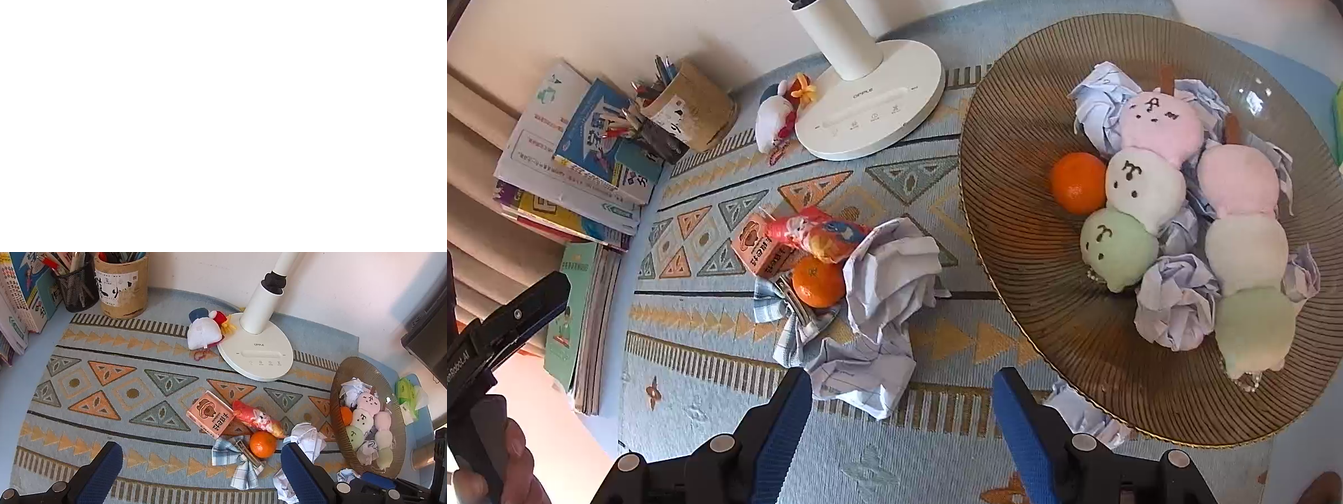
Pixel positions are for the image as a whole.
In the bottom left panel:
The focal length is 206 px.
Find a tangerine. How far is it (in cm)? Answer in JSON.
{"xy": [262, 444], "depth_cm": 26.3}
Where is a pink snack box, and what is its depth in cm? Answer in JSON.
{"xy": [210, 419], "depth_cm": 27.8}
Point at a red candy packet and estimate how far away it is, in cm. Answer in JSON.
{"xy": [255, 419], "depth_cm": 27.4}
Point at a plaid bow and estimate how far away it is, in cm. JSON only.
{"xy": [240, 464], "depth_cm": 26.8}
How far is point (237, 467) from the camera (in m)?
0.267
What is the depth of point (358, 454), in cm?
28.0
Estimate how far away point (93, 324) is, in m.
0.341
